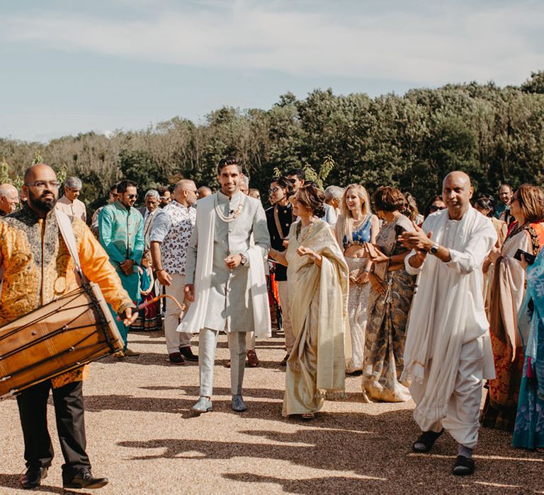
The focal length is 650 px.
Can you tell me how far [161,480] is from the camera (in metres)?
4.68

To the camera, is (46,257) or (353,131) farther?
(353,131)

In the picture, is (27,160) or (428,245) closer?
(428,245)

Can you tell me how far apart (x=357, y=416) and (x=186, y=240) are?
3965mm

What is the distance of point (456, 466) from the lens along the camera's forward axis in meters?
4.86

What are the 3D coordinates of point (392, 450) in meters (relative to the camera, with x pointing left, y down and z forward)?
(-1.00, 1.68, 5.41)

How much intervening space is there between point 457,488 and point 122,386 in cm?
441

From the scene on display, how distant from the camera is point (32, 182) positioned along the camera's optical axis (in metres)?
4.48

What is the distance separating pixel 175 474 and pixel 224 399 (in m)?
2.28

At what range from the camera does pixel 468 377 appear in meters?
4.95

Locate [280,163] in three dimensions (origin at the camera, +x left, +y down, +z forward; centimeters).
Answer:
(-62, -590, 4606)

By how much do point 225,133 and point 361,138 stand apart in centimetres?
1275

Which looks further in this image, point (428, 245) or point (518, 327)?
point (518, 327)

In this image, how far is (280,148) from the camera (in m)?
46.7

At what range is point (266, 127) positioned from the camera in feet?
164

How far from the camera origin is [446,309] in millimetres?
5051

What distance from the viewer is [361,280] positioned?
8.16 metres

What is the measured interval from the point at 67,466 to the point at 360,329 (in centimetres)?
472

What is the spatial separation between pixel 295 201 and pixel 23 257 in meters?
3.02

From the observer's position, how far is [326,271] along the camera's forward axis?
21.5ft

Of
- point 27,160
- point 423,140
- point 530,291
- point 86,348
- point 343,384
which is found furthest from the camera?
point 27,160

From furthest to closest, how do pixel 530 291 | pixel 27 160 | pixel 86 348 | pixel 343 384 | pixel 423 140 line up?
pixel 27 160
pixel 423 140
pixel 343 384
pixel 530 291
pixel 86 348

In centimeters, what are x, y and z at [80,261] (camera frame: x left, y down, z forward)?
(138, 10, 471)
